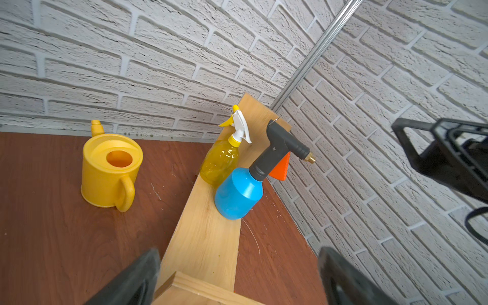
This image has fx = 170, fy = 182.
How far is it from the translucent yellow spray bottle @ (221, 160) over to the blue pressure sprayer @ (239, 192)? roughly 102mm
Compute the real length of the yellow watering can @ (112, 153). roughly 149mm
